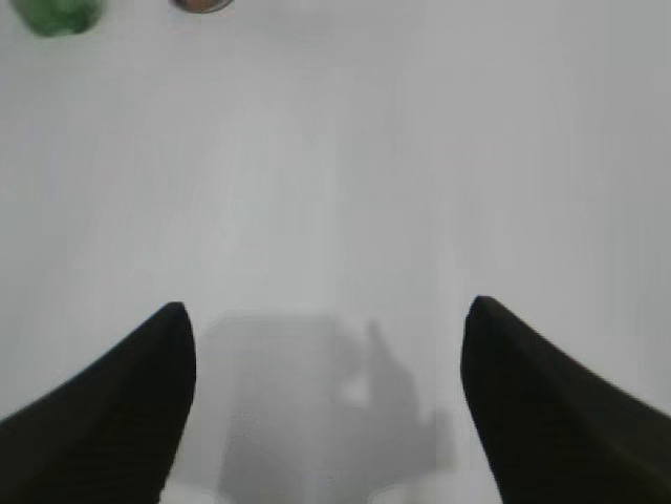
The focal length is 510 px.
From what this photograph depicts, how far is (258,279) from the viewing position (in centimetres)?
30.4

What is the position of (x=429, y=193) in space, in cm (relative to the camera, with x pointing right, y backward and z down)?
(6.0, -33.7, -2.6)

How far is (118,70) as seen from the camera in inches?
14.94

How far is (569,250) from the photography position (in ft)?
1.051

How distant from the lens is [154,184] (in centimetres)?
33.3

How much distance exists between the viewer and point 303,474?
0.255 meters

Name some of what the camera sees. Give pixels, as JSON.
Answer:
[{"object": "sprite", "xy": [58, 14]}]

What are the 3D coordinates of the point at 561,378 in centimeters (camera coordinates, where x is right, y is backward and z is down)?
(3.6, -8.4, 2.4)

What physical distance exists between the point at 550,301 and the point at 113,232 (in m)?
0.265

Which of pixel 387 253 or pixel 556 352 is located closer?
pixel 556 352

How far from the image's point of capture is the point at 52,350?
0.281m

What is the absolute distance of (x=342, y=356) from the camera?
28.4cm

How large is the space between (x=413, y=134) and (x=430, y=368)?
6.39 inches

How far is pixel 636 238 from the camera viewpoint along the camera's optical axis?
326mm

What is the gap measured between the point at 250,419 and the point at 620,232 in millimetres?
251

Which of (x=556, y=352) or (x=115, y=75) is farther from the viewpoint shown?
(x=115, y=75)

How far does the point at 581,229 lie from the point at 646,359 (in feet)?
0.277

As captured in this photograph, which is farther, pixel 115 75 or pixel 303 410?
pixel 115 75
